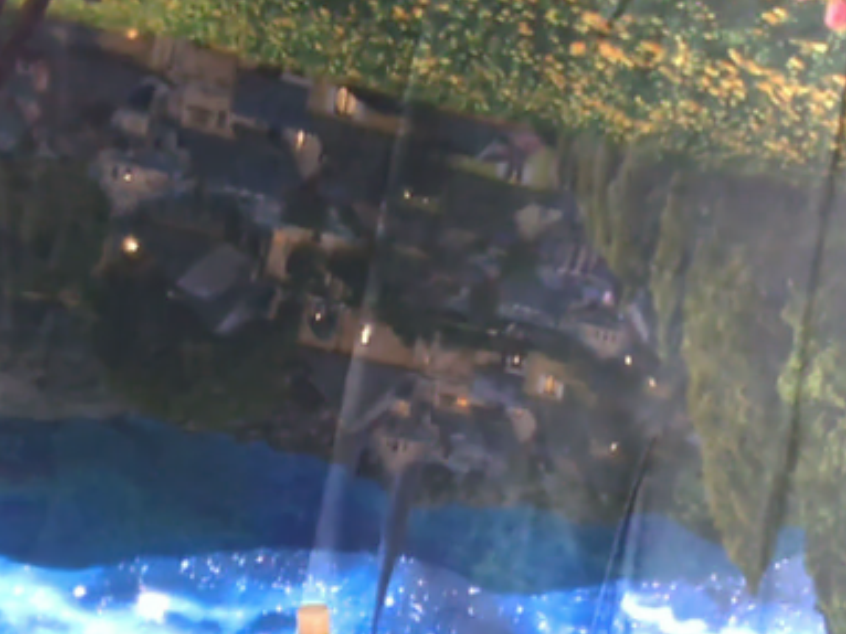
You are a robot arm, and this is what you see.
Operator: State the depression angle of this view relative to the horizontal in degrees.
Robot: 74°
